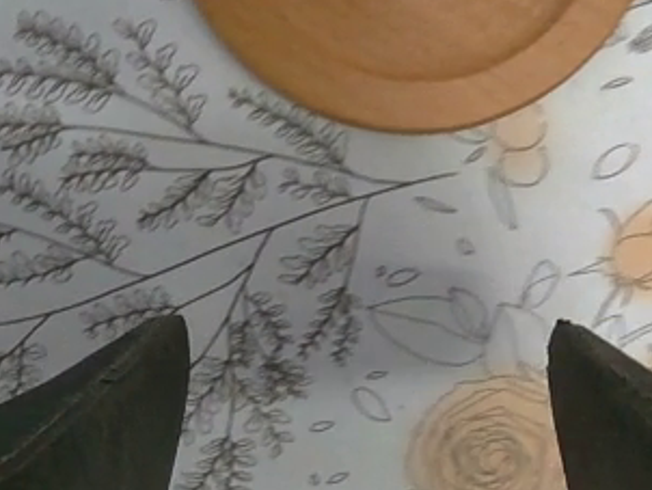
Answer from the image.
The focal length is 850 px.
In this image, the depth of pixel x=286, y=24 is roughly 0.153 metres.
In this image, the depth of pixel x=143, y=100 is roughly 0.162 metres.
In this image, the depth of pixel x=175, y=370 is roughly 0.142 metres.
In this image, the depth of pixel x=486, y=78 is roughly 0.155 metres.
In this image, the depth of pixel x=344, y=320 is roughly 0.174 metres.
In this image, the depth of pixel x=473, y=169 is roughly 0.166 metres.
